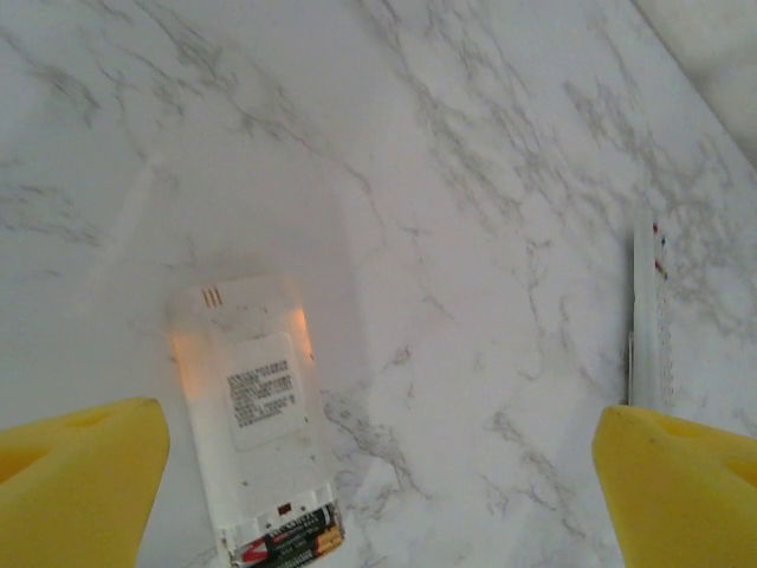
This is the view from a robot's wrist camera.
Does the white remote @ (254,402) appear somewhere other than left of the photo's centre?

no

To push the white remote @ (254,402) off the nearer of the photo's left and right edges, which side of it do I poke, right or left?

right

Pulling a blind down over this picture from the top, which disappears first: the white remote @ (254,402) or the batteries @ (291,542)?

the white remote

